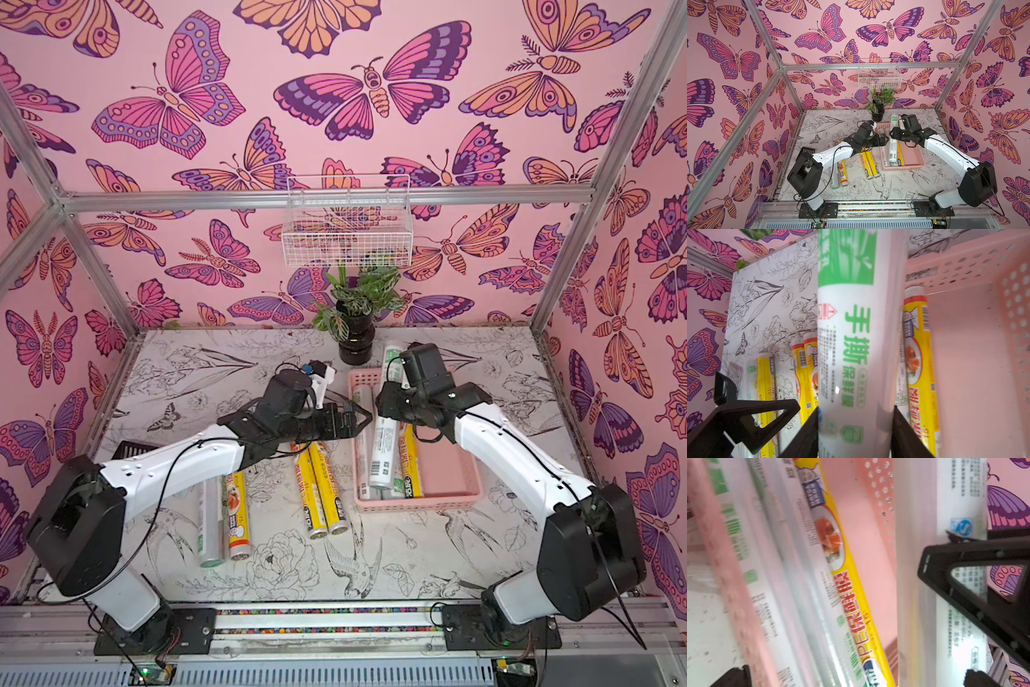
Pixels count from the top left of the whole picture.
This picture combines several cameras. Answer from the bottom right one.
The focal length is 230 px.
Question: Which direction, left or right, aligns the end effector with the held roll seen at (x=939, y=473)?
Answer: Right, judging by the image.

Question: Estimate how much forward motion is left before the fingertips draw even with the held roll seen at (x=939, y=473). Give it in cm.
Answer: Approx. 5.8 cm.

